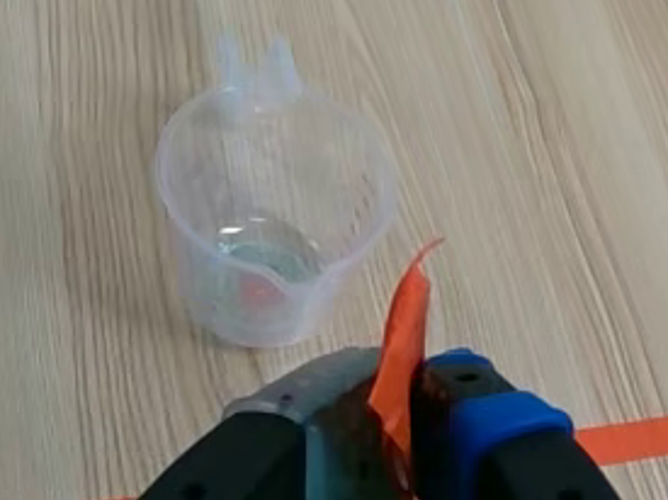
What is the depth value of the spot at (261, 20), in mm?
544 millimeters from the camera.
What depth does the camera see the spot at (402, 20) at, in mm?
About 563 millimeters from the camera.
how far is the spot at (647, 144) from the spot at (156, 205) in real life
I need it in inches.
That's roughly 11.0 inches.
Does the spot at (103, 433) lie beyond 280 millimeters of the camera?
Yes
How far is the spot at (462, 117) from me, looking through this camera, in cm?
That's 53.6 centimeters.
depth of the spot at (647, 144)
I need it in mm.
Somewhere near 551 millimeters.
